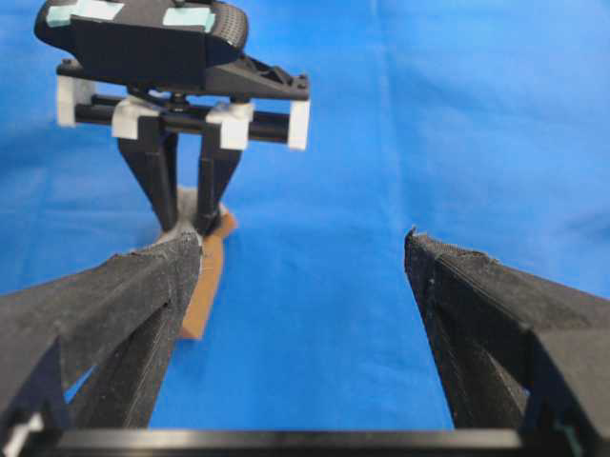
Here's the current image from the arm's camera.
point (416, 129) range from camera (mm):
487
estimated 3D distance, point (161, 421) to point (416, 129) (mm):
291
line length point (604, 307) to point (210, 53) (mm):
212
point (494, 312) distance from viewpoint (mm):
104
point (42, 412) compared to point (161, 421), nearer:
point (42, 412)
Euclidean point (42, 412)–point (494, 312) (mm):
74
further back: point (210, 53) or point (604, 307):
point (210, 53)
